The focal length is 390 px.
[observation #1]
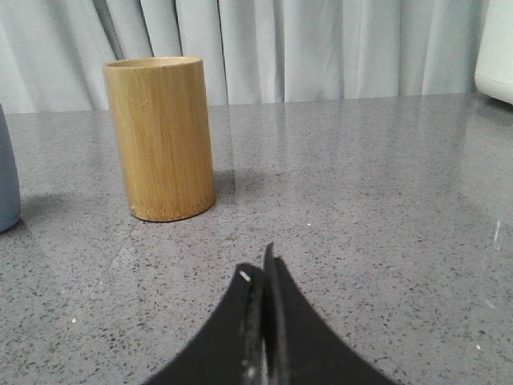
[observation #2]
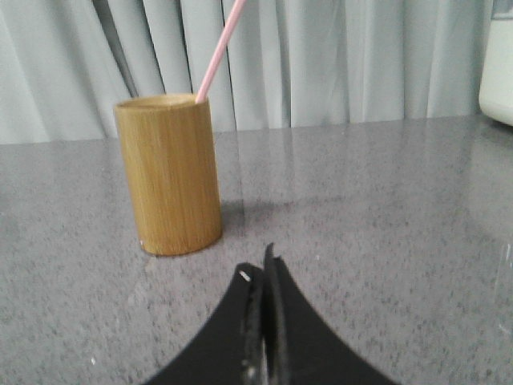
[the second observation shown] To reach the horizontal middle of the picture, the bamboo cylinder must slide right.
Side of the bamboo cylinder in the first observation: left.
